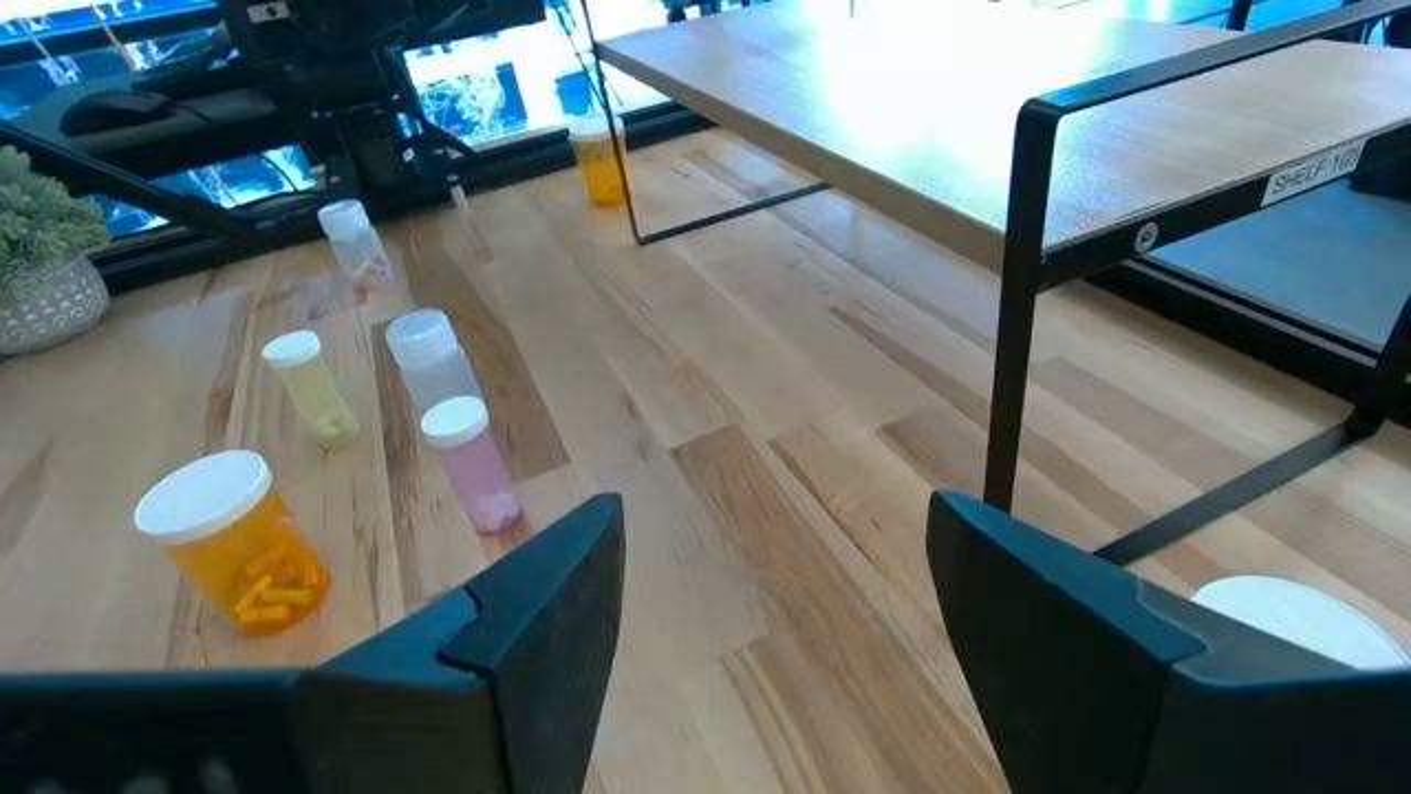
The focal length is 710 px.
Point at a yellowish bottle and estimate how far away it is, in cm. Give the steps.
Position in the image: (296, 360)
Opposite edges: (285, 336), (338, 443)
Apparent size = sqrt((338 - 285)^2 + (443 - 336)^2) = 119 px
Physical size: about 6.4 cm
Depth = focal length * physical size / apparent size = 710 * 6.4 / 119 = 38.2 cm
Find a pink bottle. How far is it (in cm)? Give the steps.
Position in the image: (457, 417)
Opposite edges: (448, 478), (497, 453)
Apparent size = sqrt((497 - 448)^2 + (478 - 453)^2) = 55 px
Physical size: about 2.3 cm
Depth = focal length * physical size / apparent size = 710 * 2.3 / 55 = 29.7 cm
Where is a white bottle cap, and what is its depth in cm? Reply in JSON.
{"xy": [199, 499], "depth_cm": 26.4}
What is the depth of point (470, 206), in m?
0.677
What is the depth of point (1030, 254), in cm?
16.6
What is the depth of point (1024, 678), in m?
0.079
